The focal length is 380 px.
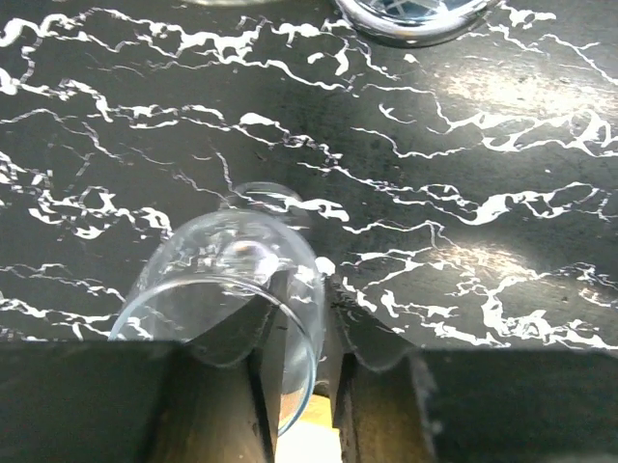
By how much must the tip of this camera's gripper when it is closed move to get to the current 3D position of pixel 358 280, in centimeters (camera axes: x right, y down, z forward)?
(4.1, 1.7, 15.4)

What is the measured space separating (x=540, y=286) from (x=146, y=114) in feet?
1.115

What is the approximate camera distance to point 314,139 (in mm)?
289

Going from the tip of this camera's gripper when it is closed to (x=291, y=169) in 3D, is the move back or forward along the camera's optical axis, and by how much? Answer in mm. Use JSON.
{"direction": "forward", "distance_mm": 148}

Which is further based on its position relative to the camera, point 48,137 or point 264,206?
point 48,137

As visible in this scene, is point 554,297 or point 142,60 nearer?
point 554,297

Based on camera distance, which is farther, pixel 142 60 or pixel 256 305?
pixel 142 60

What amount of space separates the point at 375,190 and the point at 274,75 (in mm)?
116

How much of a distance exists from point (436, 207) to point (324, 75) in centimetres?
12.8

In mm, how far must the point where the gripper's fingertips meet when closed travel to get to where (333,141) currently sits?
165

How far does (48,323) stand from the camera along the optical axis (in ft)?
1.262

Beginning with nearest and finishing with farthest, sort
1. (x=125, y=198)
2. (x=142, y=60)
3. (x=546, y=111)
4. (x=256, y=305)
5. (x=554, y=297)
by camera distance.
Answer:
1. (x=256, y=305)
2. (x=546, y=111)
3. (x=554, y=297)
4. (x=142, y=60)
5. (x=125, y=198)

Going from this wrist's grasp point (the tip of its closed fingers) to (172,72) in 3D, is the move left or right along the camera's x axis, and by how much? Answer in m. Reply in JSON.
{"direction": "left", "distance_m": 0.110}

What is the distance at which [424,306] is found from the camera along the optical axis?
29.6 centimetres

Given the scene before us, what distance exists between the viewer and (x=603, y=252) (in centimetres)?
26.1

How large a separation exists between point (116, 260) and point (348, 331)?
324mm

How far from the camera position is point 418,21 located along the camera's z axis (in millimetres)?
250

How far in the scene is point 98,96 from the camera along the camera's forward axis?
1.053 ft

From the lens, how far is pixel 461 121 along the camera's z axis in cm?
26.4

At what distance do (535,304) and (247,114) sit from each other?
0.263 meters

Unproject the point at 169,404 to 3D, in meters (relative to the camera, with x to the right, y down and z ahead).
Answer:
(-0.013, 0.015, 0.034)

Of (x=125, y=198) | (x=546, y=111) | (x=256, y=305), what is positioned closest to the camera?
(x=256, y=305)

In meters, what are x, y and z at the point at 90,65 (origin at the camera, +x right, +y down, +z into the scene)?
(-0.187, -0.145, 0.317)

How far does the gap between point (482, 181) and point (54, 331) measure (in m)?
0.428

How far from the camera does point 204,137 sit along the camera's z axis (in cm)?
30.8

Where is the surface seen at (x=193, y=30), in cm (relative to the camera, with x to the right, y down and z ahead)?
(-9.1, -16.0, 29.2)

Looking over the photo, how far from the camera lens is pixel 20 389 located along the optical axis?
0.103ft
